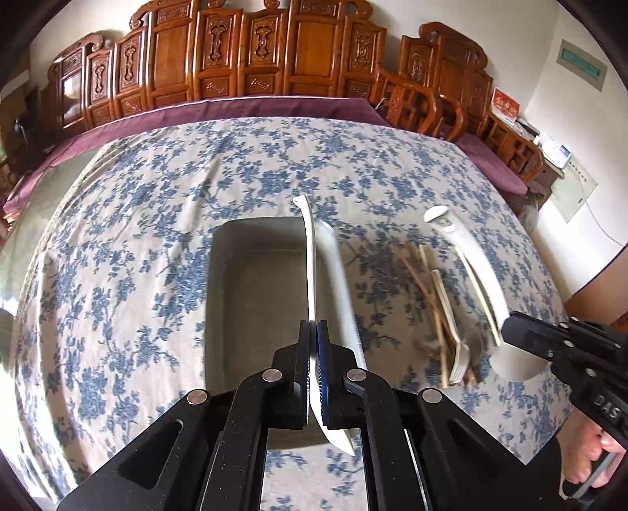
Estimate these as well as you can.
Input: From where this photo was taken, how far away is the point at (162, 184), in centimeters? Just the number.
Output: 33.1
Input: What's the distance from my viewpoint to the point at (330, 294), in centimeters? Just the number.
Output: 25.6
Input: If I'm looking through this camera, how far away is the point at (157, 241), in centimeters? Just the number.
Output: 26.9
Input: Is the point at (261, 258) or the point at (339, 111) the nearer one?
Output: point at (261, 258)
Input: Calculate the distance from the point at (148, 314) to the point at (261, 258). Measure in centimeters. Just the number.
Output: 14.8
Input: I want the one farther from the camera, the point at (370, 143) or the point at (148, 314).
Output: point at (370, 143)
